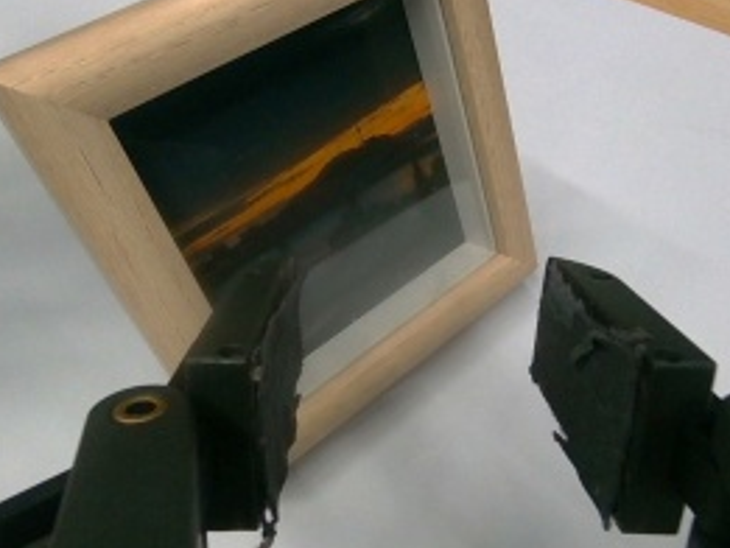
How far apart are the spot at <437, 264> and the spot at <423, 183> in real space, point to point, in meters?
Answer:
0.027 m
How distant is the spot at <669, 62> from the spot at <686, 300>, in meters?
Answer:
0.149 m
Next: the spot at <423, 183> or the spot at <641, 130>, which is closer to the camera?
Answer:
the spot at <423, 183>
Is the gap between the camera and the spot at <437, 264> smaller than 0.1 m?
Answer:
no
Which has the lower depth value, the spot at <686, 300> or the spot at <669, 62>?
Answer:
the spot at <686, 300>
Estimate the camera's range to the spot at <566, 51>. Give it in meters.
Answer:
0.312 m
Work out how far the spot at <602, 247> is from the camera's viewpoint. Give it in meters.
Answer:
0.228 m
